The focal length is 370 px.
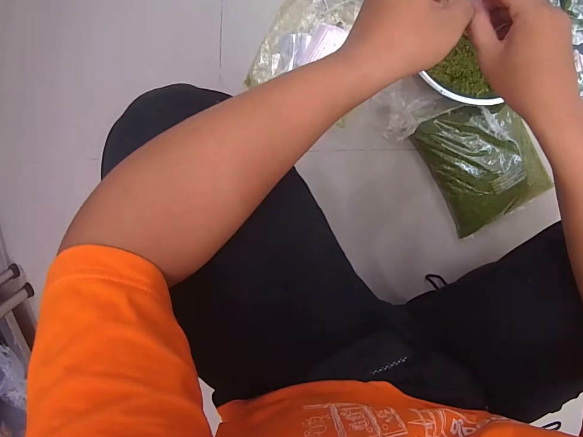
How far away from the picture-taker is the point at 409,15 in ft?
0.737

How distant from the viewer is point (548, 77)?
0.209m

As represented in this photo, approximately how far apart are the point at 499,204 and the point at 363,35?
41.3cm

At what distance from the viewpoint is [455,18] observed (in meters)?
0.226

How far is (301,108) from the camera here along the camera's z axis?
23.6 cm

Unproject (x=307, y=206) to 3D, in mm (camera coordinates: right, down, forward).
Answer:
(17, -12, 376)

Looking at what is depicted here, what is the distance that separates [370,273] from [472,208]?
214 mm

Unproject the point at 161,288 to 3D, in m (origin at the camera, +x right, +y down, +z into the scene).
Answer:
(-0.089, 0.047, 0.237)

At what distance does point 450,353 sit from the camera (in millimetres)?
372

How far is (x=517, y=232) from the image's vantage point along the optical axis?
0.581 m

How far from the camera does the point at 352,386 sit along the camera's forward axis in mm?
344

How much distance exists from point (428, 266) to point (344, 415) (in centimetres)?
44.0

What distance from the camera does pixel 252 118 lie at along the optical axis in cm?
23.5

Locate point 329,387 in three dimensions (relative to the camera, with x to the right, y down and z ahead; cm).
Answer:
(2.8, 17.1, 35.2)

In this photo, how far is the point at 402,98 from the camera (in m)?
0.522
